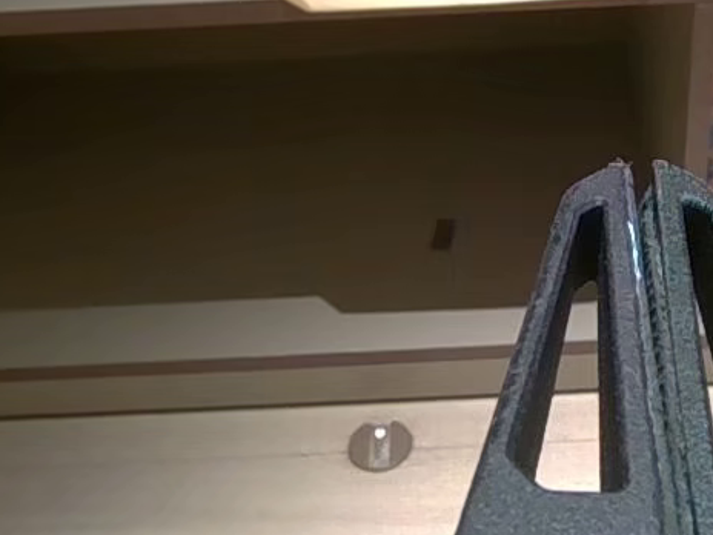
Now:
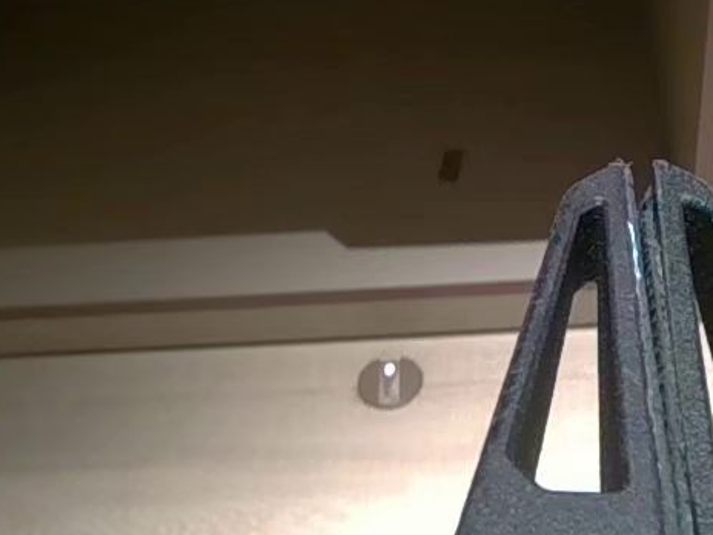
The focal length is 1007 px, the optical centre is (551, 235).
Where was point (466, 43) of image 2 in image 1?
[460, 118]
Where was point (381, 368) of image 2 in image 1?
[372, 431]
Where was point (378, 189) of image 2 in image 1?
[372, 256]
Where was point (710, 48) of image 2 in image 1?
[692, 117]
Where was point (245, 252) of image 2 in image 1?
[240, 316]
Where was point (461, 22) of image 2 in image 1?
[456, 98]
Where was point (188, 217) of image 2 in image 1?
[186, 282]
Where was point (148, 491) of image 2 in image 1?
out of view
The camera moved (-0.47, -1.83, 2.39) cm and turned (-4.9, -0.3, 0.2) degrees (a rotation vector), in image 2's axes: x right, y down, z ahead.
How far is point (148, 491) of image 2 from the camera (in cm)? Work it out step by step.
In image 1: out of view, so can't triangulate
Depth by eye: about 83.7 cm
